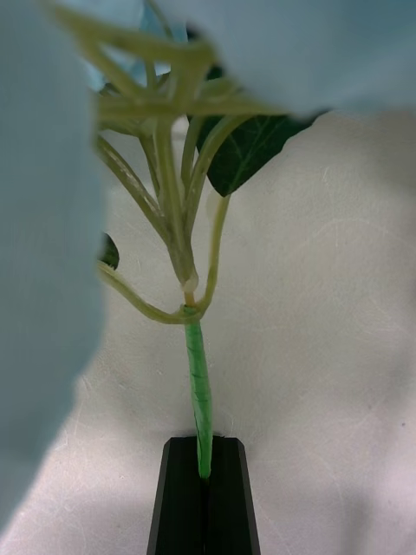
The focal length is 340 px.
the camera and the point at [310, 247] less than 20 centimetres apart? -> Yes
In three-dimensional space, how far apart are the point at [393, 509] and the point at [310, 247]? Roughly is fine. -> 9 centimetres
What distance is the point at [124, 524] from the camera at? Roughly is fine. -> 10 centimetres
